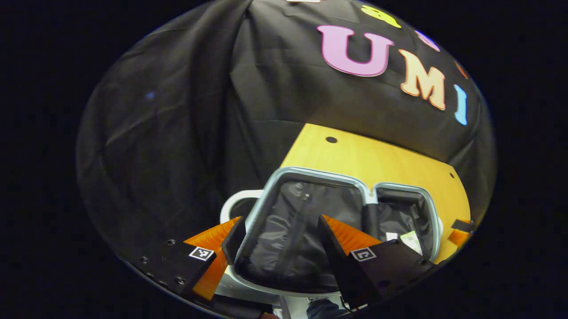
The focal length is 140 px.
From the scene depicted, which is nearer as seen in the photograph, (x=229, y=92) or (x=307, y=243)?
(x=307, y=243)

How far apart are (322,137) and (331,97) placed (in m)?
0.218

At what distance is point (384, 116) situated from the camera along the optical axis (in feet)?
1.699

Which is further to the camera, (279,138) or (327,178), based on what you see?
(279,138)

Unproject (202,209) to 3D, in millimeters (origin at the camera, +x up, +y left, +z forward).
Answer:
(-244, 373, 541)

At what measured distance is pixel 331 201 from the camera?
0.291 meters

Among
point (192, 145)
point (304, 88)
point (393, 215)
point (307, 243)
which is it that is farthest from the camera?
point (304, 88)

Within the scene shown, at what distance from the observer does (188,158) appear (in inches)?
17.39

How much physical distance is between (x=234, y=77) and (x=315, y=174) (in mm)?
638

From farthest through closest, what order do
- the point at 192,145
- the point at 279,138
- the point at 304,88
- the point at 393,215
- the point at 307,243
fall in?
the point at 279,138 > the point at 304,88 > the point at 192,145 > the point at 393,215 > the point at 307,243

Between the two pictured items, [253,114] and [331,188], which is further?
[253,114]

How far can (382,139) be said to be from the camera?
23.51 inches

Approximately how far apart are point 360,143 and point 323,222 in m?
0.584

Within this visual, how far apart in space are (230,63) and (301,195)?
2.334ft

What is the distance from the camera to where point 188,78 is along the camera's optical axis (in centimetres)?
31.7

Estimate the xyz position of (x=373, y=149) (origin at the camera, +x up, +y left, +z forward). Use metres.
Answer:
(0.066, -0.403, 0.549)

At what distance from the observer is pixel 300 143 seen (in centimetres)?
55.8

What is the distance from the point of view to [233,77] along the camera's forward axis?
545 millimetres

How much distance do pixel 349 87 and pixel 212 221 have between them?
0.985 m

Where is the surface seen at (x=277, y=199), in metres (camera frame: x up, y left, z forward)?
(-0.089, 0.014, 0.294)

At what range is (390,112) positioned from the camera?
48.6cm

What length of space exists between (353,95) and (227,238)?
0.686m

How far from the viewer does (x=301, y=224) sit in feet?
0.809
